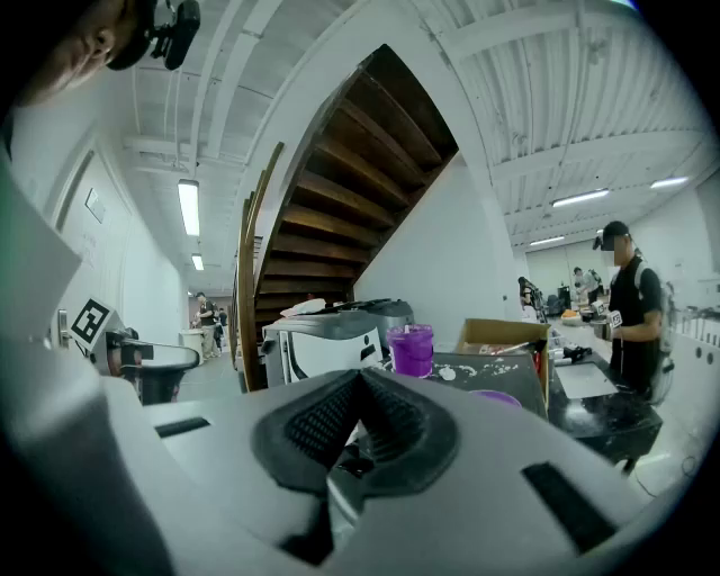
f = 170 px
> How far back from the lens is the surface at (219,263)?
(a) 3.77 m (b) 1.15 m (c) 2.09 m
a
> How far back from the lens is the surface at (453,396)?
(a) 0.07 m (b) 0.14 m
a
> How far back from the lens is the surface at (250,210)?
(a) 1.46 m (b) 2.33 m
a
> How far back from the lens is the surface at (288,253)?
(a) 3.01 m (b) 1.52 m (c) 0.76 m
b
